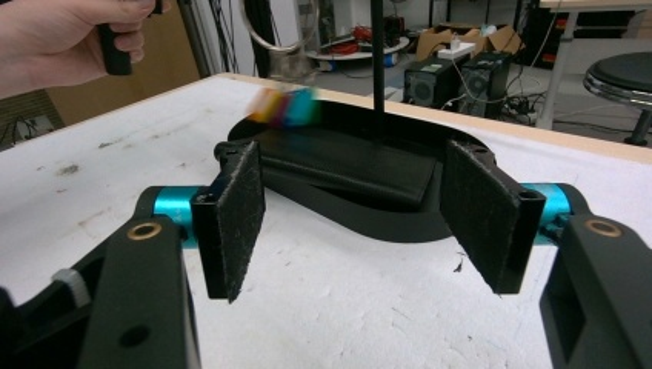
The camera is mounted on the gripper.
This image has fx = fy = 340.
Prompt: The tray at <400, 223> is less than 200 millimetres from camera, true? (Y/N)
Response: N.

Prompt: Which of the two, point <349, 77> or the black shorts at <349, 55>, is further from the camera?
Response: I can't see the black shorts here.

